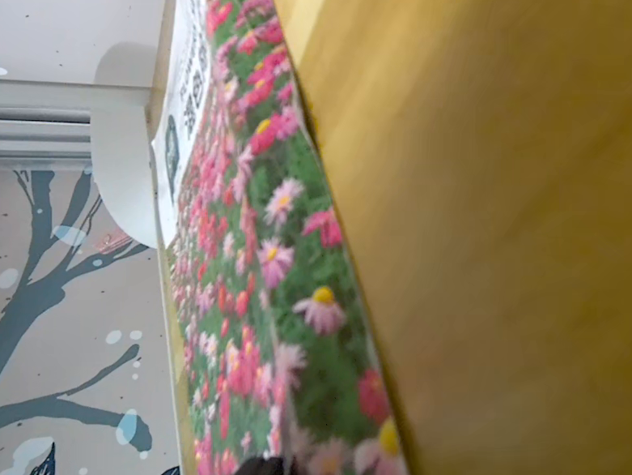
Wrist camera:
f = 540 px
Prompt: Which object lies further away from the lens, point x=241, y=10 or point x=374, y=417?
Response: Point x=241, y=10.

Prompt: how far point x=277, y=295 from point x=167, y=423
Response: 23.3 inches.

Prompt: Point x=241, y=10 to point x=48, y=361, how far?
Response: 22.9 inches.

Prompt: What is the depth value of point x=362, y=122?
Response: 3.0 inches.

Prompt: please estimate depth for point x=244, y=71
Response: 4.4 inches.

Prompt: What's the range from the camera to point x=167, y=423?
Response: 25.2 inches.

Prompt: Point x=48, y=361 is how far from the camera?
Response: 24.7 inches.

Prompt: What's the camera depth reading for point x=277, y=295?
Response: 3.6 inches.

